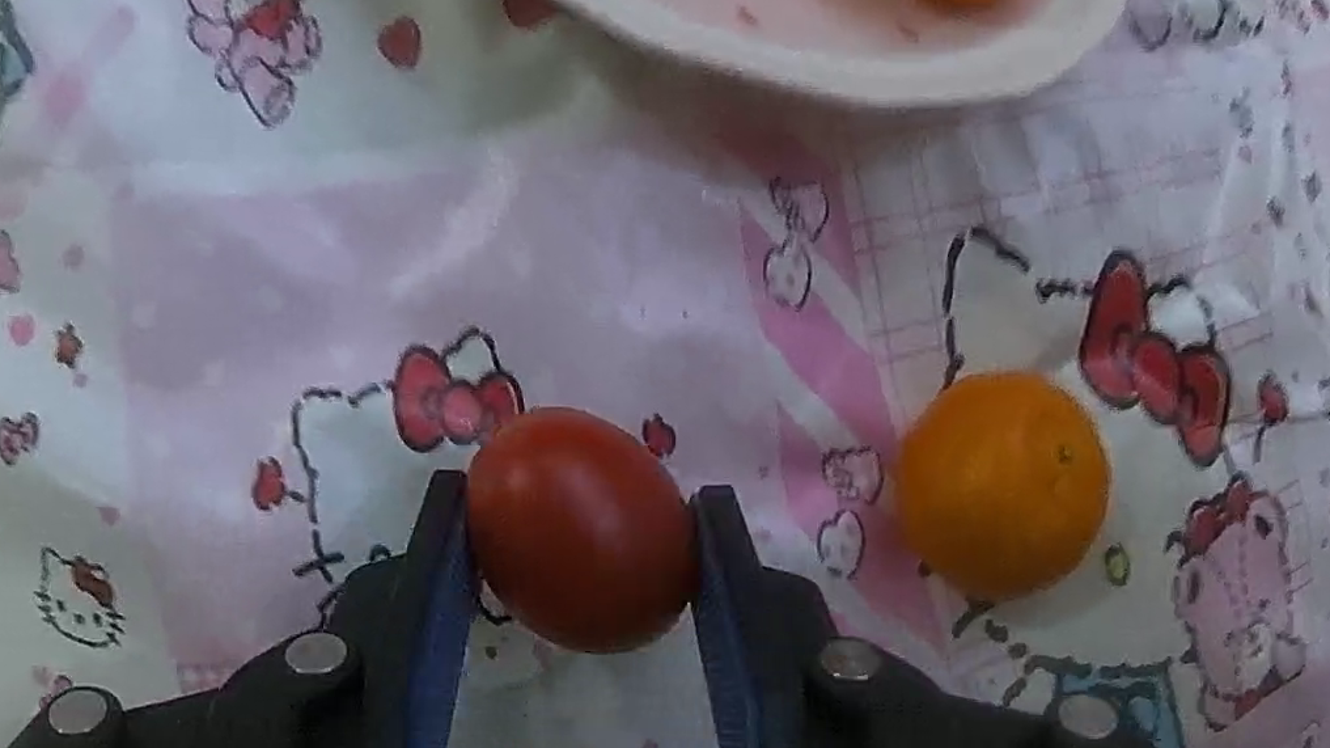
Measured across, the red tomato seen at (x=577, y=527) comes to 3.6 cm.
Looking at the red tomato seen at (x=577, y=527) and the patterned cloth seen at (x=149, y=202), the camera sits closer to the red tomato.
